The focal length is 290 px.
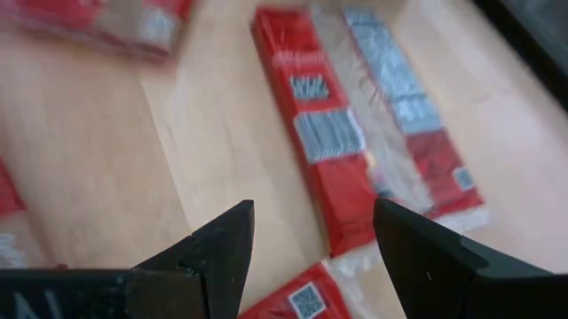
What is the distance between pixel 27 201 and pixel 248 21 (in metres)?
0.156

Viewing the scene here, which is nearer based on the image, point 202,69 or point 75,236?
point 75,236

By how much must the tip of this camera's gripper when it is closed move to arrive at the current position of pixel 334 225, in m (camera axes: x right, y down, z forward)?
(0.013, 0.012, 0.026)

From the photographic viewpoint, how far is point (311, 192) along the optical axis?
151 millimetres

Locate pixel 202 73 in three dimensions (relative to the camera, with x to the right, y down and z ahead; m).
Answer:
(-0.048, -0.051, 0.167)

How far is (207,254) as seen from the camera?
6.4 centimetres

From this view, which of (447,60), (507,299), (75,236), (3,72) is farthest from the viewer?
(447,60)

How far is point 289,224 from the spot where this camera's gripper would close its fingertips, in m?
0.036

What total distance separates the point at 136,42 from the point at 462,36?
249mm

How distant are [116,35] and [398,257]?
16.6cm

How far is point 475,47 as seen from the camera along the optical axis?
0.782 ft

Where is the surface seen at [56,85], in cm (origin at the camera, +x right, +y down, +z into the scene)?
(-11.6, -3.8, 14.4)

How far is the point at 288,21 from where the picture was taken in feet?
0.591

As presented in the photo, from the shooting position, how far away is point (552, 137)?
0.213 m

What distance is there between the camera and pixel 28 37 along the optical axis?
0.151 metres

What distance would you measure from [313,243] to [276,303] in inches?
1.31

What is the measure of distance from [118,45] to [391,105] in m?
0.157

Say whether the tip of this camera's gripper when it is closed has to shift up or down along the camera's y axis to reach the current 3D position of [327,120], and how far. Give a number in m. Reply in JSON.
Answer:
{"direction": "up", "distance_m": 0.040}

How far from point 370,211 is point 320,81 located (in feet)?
0.257

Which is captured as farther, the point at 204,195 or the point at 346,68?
the point at 346,68

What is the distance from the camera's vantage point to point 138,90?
15.3cm

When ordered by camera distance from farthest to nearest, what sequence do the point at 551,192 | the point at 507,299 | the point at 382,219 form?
the point at 551,192 → the point at 382,219 → the point at 507,299

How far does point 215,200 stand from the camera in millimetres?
139

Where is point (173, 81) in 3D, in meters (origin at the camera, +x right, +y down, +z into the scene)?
(-0.062, -0.044, 0.160)

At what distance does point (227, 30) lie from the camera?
18.4 centimetres

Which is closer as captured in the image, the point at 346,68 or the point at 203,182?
the point at 203,182

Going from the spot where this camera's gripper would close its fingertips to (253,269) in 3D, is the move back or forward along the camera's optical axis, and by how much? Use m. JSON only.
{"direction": "forward", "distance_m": 0.021}
